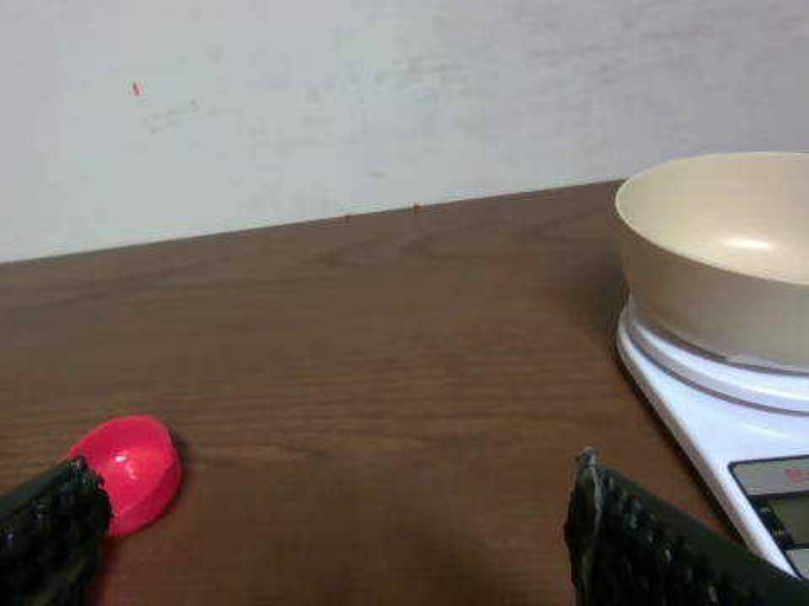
Q1. Where is the white scale seen at (772, 430) left-right relative to the gripper fingers, and how far? Use a full sentence.
A1. Compared with the fingertips, the white scale seen at (772, 430) sits off to the side by 0.209 meters right.

Q2. Where is the scoop seen at (128, 451) left-right relative to the gripper fingers, and how far? Use a full sentence.
A2. Compared with the fingertips, the scoop seen at (128, 451) sits off to the side by 0.120 meters left.

Q3. Where is the bowl seen at (747, 224) left-right relative to the gripper fingers, and how far? Use a full sentence.
A3. Compared with the fingertips, the bowl seen at (747, 224) sits off to the side by 0.262 meters right.

Q4. How far does the TCP still need to travel forward to reach the level of the scoop seen at (128, 451)? Use a full sentence.
A4. Along the tool axis, the scoop seen at (128, 451) sits beyond the tool tip by 0.169 meters.

